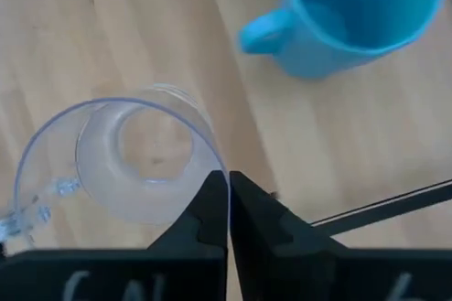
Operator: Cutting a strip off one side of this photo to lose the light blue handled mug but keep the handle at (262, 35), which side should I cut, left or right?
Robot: right
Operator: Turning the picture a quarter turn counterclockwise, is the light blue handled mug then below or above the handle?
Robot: above
